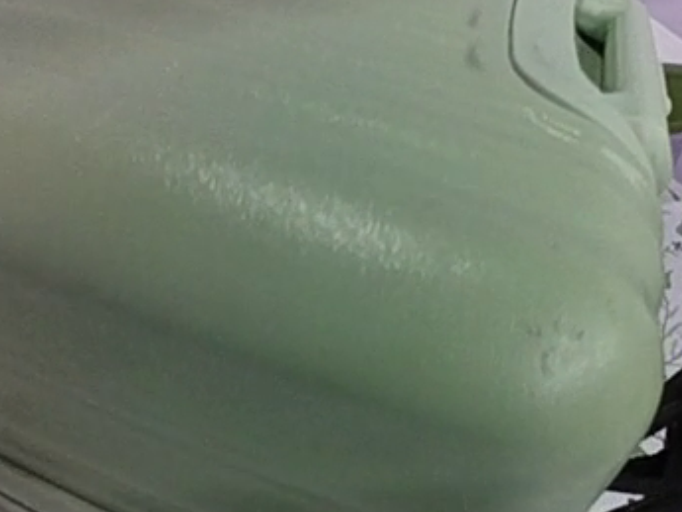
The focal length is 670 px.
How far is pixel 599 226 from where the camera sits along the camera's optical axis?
12.8 centimetres

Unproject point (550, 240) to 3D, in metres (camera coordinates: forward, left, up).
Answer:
(0.122, -0.039, 0.003)

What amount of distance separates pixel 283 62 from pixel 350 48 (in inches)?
0.82

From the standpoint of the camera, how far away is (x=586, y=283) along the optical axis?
117 millimetres

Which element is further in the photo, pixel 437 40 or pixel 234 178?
pixel 437 40

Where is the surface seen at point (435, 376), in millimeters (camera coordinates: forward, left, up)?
(112, -16, -21)

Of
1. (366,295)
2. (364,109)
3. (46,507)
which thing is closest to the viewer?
(366,295)

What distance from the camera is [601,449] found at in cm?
11.2

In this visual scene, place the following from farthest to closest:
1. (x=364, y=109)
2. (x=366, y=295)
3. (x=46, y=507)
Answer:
(x=46, y=507), (x=364, y=109), (x=366, y=295)

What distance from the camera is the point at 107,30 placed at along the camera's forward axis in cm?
16.0

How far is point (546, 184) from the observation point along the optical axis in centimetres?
13.4

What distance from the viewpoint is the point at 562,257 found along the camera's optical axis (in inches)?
4.70

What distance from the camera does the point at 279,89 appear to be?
148mm

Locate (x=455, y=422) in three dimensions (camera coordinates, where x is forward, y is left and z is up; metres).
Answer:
(0.112, -0.019, -0.029)

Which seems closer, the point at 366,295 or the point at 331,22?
the point at 366,295

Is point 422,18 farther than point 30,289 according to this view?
Yes

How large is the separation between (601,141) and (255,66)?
0.084m

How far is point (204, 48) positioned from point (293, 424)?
0.304 ft

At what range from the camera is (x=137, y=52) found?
153mm

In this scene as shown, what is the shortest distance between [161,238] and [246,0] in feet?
0.313

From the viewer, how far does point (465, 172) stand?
0.436 feet

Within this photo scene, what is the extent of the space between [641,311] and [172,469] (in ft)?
0.344

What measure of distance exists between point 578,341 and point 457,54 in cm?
9.7
